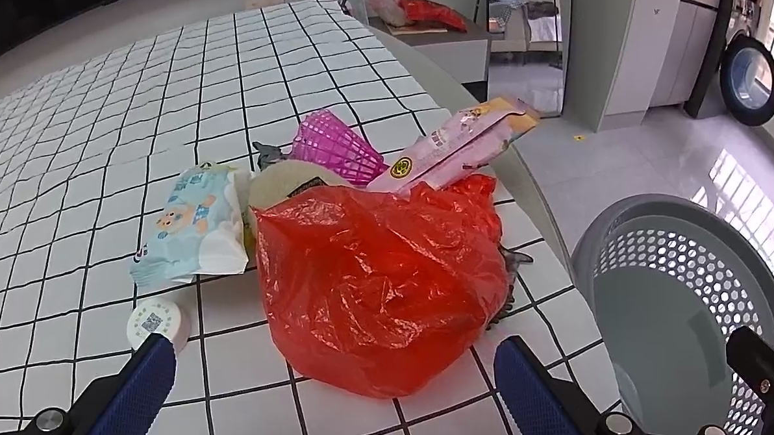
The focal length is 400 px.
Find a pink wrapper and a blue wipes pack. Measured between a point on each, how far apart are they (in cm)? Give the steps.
Pink wrapper: pixel (459, 149), depth ~ 23.1 cm
Blue wipes pack: pixel (196, 227), depth ~ 19.2 cm
Difference across the image ~ 15.2 cm
Depth difference = 23.1 - 19.2 = 3.9 cm
Straight-line distance = sqrt(difference across the image**2 + depth difference**2) = sqrt(15.2**2 + 3.9**2) = 15.7 cm
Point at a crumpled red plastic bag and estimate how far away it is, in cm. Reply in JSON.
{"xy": [381, 292], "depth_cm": 13.9}
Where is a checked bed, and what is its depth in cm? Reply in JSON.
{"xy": [11, 208], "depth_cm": 31.7}
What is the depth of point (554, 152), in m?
1.39
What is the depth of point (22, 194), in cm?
32.8
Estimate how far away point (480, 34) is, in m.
1.28
